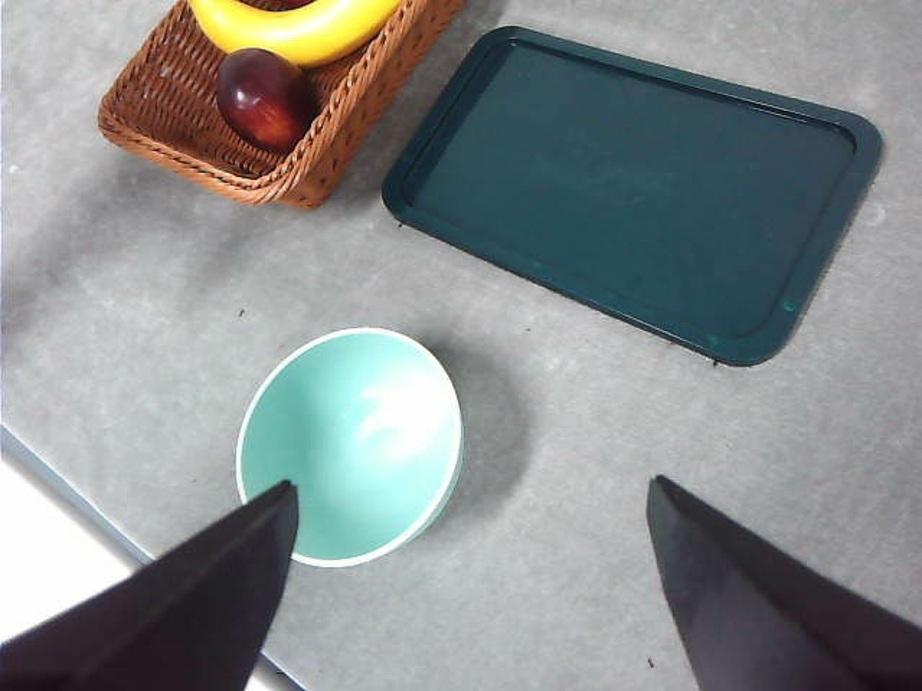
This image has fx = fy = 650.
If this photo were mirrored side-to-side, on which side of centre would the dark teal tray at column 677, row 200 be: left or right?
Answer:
Left
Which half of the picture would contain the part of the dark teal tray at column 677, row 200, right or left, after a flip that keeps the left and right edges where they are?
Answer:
Right
